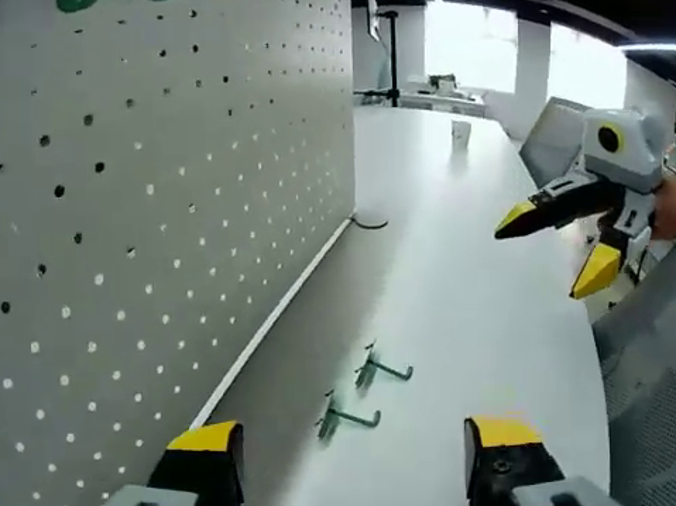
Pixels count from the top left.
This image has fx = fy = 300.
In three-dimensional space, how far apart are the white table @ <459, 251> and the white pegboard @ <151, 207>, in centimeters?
36.3
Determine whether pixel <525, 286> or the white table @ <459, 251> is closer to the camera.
pixel <525, 286>
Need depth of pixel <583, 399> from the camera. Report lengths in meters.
0.182
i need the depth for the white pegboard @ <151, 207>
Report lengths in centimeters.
14.6
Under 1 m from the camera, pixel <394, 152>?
yes
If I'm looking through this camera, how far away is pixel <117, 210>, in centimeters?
12.4
